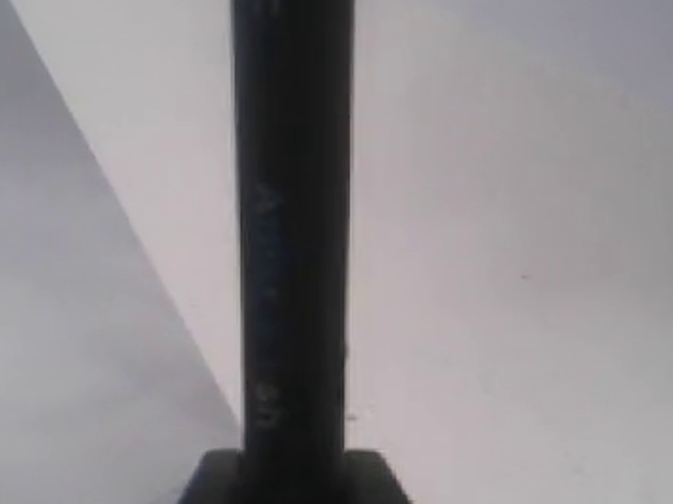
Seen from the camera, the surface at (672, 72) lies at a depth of 12 centimetres.
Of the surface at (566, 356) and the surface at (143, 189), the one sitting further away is the surface at (143, 189).
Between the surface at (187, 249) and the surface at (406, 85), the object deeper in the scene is the surface at (187, 249).
